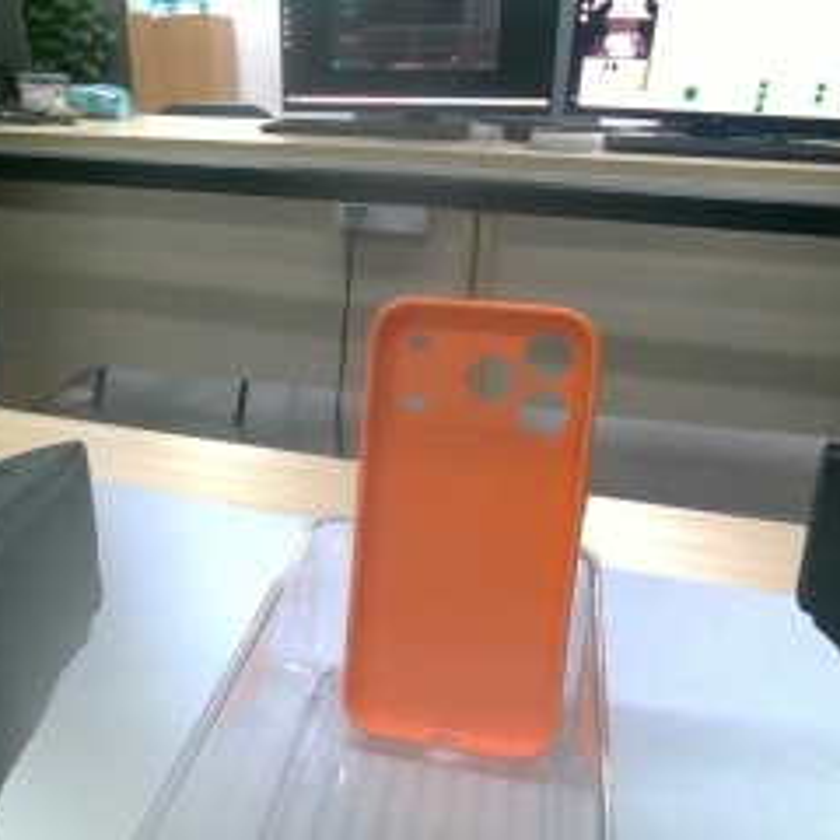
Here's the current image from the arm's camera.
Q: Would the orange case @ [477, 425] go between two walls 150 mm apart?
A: yes
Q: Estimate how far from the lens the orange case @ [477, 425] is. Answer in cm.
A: approx. 25.5 cm
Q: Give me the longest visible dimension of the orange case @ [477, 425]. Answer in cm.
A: approx. 15.3 cm
